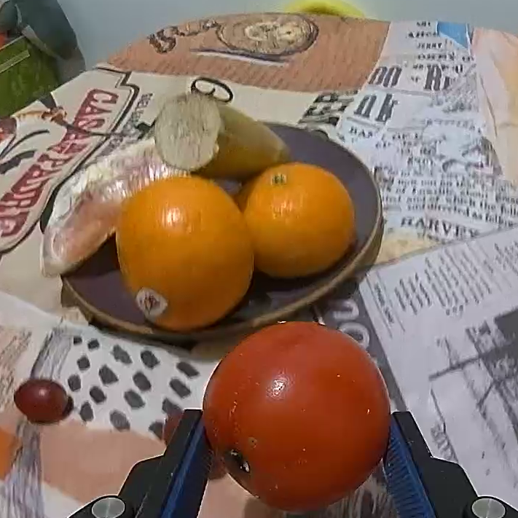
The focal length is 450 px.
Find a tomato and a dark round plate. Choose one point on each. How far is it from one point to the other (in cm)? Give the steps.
Tomato: pixel (296, 411), depth ≈ 9.5 cm
Dark round plate: pixel (97, 290), depth ≈ 21.9 cm
Offset in the image plane ≈ 10.7 cm
Depth offset = 21.9 − 9.5 = 12.4 cm
Total distance = √(offset in the image plane² + depth offset²) = √(10.7² + 12.4²) = 16.4 cm
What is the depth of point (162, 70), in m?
0.458
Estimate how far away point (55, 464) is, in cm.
16.9
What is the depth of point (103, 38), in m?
1.250
